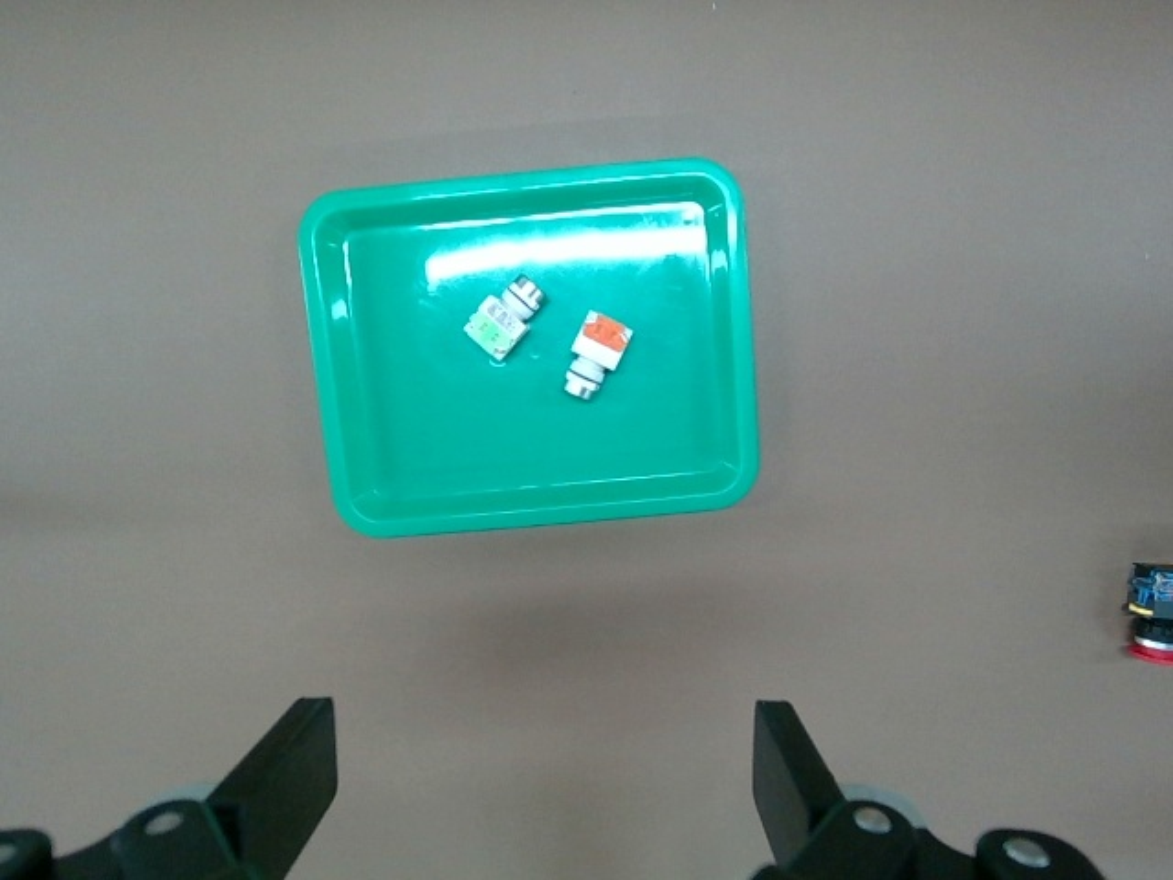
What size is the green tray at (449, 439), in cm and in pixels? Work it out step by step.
Actual span ~ 33.0 cm
Opposite edges: (315, 368), (750, 329)
Span in the image = sqrt((750 - 315)**2 + (368 - 329)**2) = 437 px
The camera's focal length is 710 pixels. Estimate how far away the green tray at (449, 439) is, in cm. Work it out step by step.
Distance from the camera = focal length * actual span / span in the image = 710 * 33.0 / 437 = 53.6 cm
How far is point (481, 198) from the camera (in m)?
0.527
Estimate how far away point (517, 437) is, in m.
0.573
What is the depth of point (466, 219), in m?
0.549
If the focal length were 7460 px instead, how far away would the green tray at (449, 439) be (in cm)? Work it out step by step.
Distance from the camera = focal length * actual span / span in the image = 7460 * 33.0 / 437 = 563.3 cm
